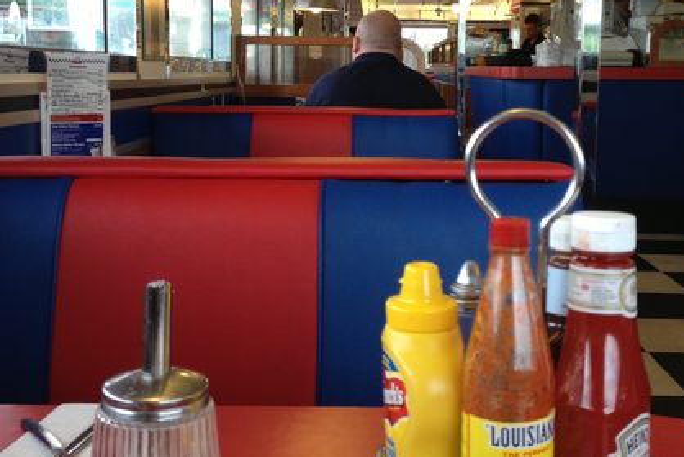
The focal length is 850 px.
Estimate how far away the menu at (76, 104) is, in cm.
274.8
